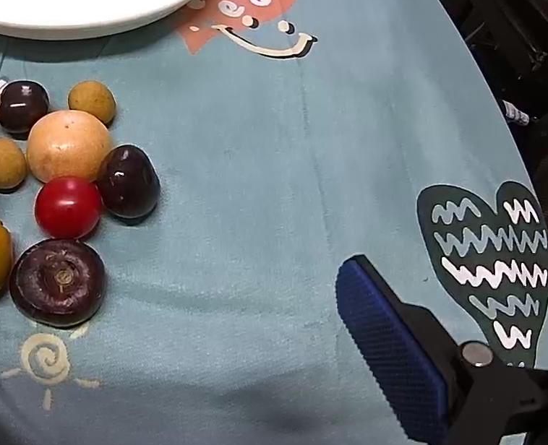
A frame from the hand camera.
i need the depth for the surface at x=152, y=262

Looks like 214mm.

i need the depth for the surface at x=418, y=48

Looks like 369mm.

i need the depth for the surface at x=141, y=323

Looks like 200mm.

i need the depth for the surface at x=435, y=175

Looks like 304mm.

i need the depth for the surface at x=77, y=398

Looks like 174mm.

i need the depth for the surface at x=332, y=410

Looks like 208mm.

